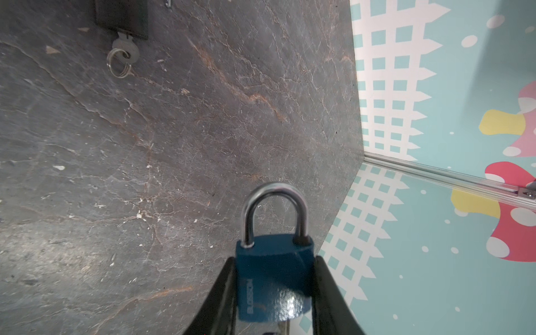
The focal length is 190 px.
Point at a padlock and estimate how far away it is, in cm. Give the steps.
Location: (276, 258)
Endpoints: (236, 252), (313, 251)
Span in the image = √((313 − 236)² + (252 − 251)²) = 77 px
True span ≈ 3.5 cm
Depth = focal length × true span ÷ span in the image = 190 × 3.5 ÷ 77 = 8.6 cm
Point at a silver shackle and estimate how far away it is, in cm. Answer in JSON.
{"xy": [272, 189], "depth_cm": 8.7}
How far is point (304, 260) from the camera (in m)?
0.085
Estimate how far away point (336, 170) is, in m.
0.539
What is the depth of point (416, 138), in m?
0.576
